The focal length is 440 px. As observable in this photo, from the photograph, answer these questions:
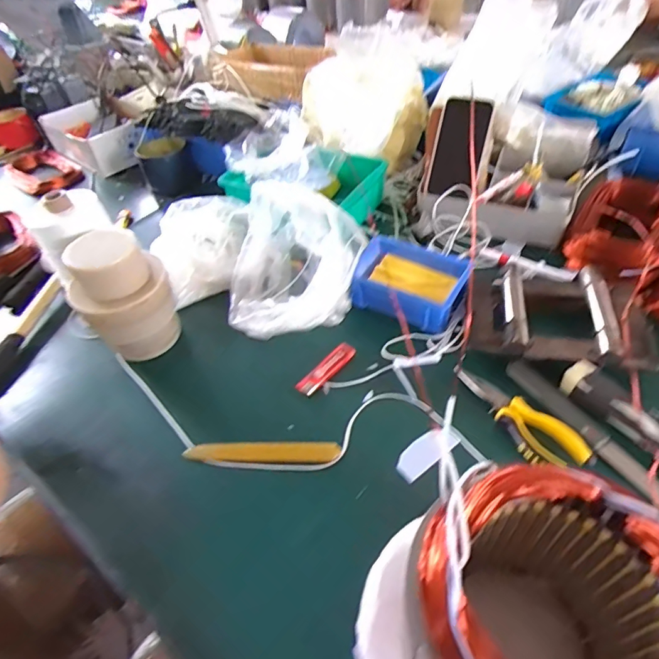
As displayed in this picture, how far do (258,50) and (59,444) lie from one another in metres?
0.983

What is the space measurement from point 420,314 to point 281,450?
24.0cm

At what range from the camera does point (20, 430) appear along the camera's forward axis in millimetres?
535

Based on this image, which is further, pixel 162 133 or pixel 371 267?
pixel 162 133

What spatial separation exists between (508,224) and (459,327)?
0.217 meters

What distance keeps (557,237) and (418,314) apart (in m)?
0.257

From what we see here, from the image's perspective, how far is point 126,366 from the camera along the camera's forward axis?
1.909 feet

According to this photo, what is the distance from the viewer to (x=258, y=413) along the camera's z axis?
1.749 ft

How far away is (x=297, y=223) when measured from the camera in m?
0.564

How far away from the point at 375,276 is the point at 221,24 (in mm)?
1191

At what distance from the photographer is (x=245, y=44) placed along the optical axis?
1061 mm

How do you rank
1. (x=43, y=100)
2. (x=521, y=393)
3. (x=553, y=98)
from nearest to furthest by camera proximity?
(x=521, y=393) → (x=553, y=98) → (x=43, y=100)

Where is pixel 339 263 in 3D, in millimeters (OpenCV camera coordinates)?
(12, -80, 533)

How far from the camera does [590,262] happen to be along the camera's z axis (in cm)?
62.8

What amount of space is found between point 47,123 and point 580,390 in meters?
1.197

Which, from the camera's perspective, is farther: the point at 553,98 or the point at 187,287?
the point at 553,98

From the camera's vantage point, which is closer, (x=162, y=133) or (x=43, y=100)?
(x=162, y=133)

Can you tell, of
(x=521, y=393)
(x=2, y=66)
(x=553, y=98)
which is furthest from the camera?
(x=2, y=66)

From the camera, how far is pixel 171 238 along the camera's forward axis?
0.702 meters

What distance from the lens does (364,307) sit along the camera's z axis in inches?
24.20

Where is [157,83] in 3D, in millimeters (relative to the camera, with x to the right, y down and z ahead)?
(-444, -637, 1145)

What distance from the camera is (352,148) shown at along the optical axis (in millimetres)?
779

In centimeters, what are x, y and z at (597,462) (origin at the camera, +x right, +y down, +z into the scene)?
(25.8, 12.8, 42.7)
